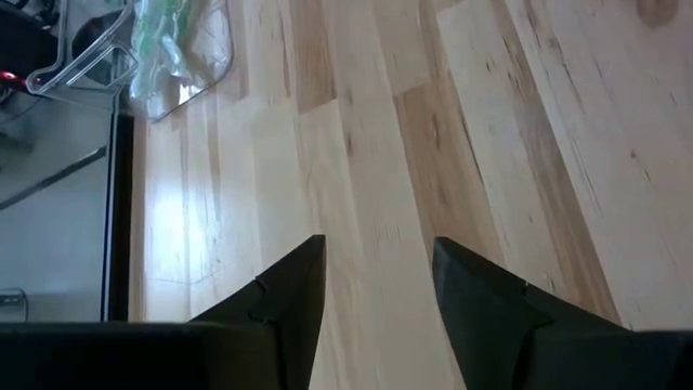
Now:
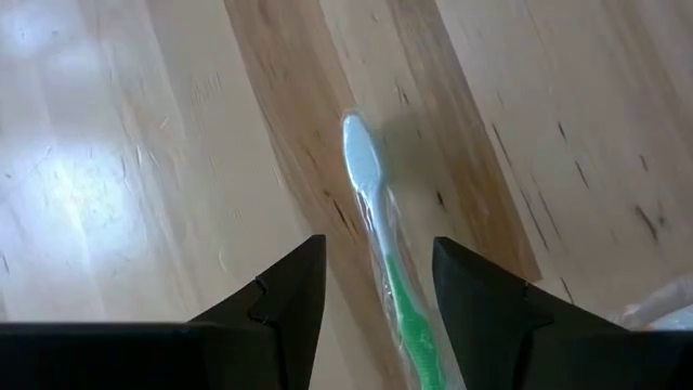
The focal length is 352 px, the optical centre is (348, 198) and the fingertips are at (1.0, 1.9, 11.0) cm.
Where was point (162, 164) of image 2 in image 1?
[343, 288]
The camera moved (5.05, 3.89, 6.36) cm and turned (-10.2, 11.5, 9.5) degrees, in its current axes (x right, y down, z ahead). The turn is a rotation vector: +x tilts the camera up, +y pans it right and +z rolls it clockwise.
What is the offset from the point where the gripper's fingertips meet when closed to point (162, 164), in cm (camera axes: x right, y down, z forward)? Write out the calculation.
Same point in image 1: (343, 288)
Lens distortion: small
Without the rotation = (343, 288) rotated by (10.2, -11.5, -9.5) degrees = (282, 230)
Parallax in x = 282 - 162 = 120 px
Pixels from centre = 282 - 348 = -66 px
Depth = (focal length · move right - pixels from centre · move ahead) / parallax = (352 · 5.05 - (-66) · 6.36) / 120 = (1777.6 - (-419.76)) / 120 = 2197.36 / 120 = 18.3 cm
Right of the camera = (x - centre x) · depth / focal length = (162 - 348) · 18.3 / 352 = -9.7 cm
Down from the camera = (y - centre y) · depth / focal length = (164 - 198) · 18.3 / 352 = -1.8 cm
From the fingertips = (right, down, depth) - fingertips = (-9.7, -1.8, 18.3) - (1.0, 1.9, 11.0) = (-10.7, -3.7, 7.3) cm
Between the fingers? no
